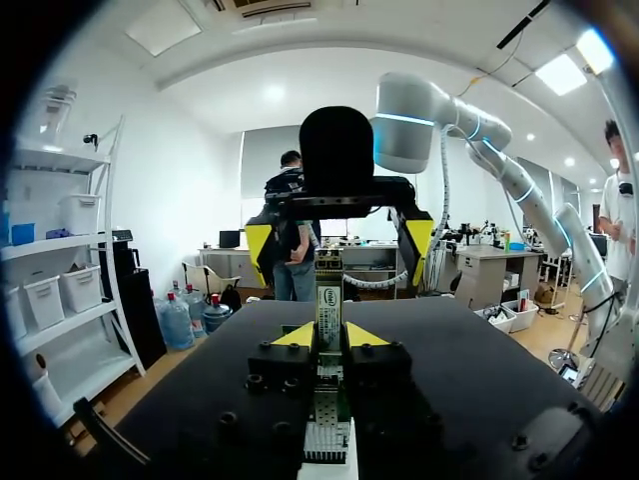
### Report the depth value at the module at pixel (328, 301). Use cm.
11.1

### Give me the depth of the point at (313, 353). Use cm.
8.7

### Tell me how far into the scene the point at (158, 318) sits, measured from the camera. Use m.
1.237

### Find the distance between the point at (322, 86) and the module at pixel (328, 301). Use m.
2.546

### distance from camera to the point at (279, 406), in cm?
5.4

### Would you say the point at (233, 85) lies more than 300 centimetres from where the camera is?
nope

